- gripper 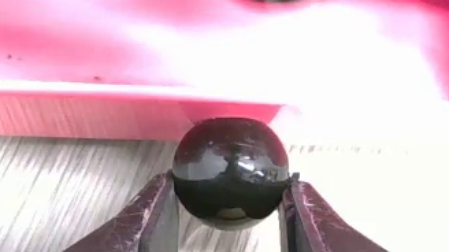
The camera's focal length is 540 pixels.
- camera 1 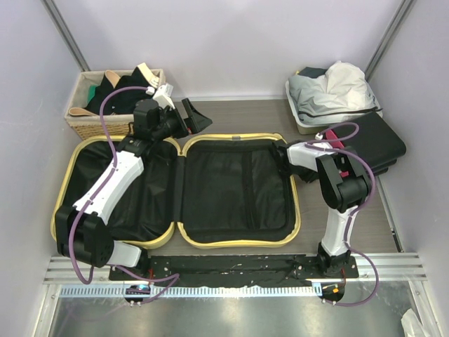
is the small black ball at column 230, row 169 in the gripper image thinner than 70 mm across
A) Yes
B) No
A
